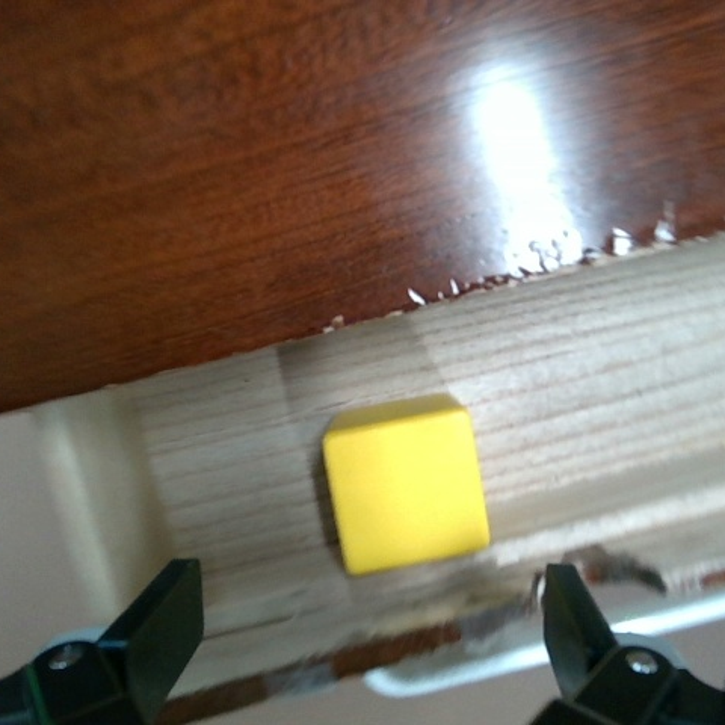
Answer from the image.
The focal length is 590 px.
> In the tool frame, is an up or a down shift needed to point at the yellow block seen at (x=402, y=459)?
Up.
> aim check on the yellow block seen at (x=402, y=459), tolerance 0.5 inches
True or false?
False.
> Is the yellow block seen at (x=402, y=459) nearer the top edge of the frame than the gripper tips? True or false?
True.
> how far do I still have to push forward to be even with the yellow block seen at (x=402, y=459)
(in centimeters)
3.7 centimeters.
